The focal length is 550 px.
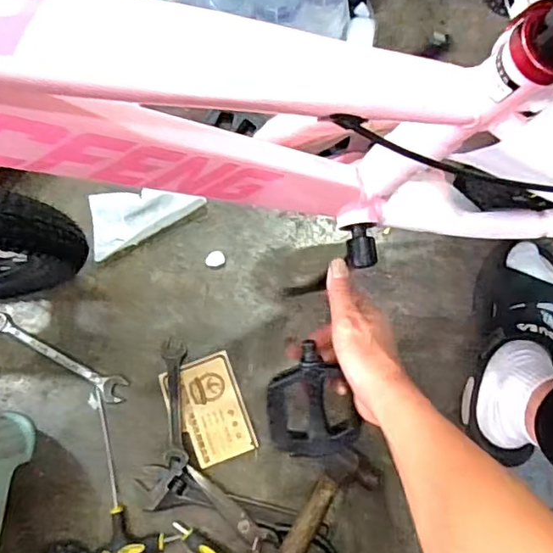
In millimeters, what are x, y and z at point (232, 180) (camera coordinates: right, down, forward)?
(-31, -68, 385)

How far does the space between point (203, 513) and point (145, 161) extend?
0.497 m

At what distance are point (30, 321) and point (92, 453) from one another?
0.198 meters

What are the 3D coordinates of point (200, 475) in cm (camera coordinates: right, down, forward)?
(-9.3, 24.4, 68.2)

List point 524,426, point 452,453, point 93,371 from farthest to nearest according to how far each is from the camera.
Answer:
point 93,371
point 524,426
point 452,453

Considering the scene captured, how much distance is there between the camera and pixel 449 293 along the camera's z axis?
730 mm

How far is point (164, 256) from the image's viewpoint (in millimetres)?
763

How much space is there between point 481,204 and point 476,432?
0.976 ft

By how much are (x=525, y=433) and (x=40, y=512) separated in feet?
1.902

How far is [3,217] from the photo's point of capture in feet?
1.459

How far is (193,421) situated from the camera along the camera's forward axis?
0.700 m

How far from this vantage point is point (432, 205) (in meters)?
0.504

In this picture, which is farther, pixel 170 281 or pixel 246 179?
pixel 170 281

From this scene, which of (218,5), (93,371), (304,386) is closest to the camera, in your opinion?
(304,386)

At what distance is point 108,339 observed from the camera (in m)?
0.741

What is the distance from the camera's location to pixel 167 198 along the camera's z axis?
77.1 centimetres

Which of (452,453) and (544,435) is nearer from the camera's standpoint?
(452,453)

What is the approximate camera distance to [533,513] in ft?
0.982

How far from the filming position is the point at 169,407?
2.312 ft

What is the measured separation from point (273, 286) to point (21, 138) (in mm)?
492

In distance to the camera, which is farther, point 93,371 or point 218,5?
point 93,371

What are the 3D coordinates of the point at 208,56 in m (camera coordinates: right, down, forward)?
(-0.036, -0.116, 0.288)

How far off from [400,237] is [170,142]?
49.3cm
